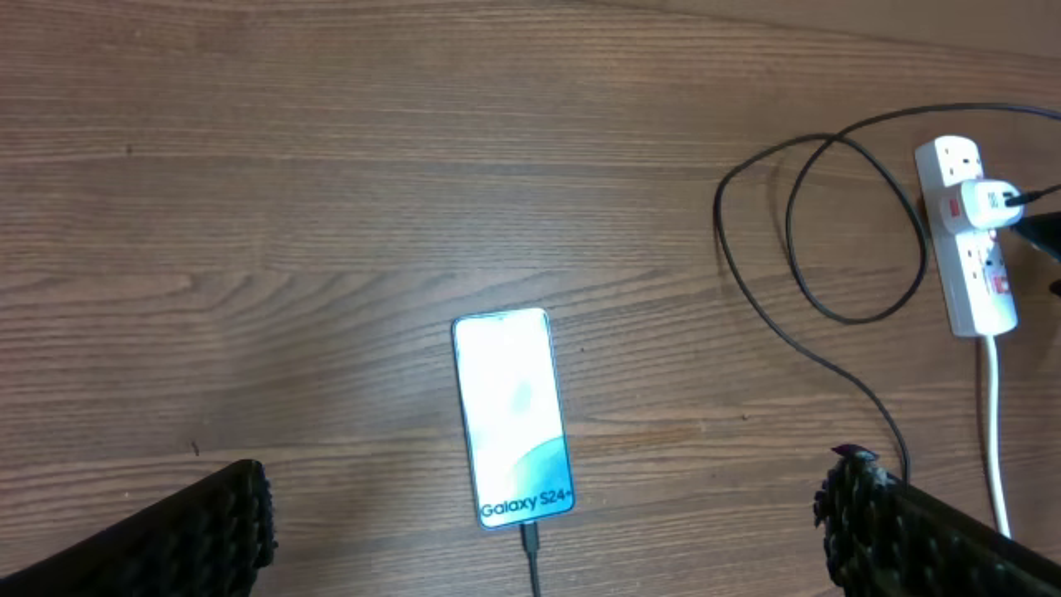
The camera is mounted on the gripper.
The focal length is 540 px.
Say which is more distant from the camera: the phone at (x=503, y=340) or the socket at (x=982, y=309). The socket
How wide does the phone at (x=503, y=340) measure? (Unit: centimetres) 7.4 cm
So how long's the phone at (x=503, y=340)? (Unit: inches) 6.1 in
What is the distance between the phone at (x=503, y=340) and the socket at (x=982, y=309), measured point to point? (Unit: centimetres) 47.9 cm
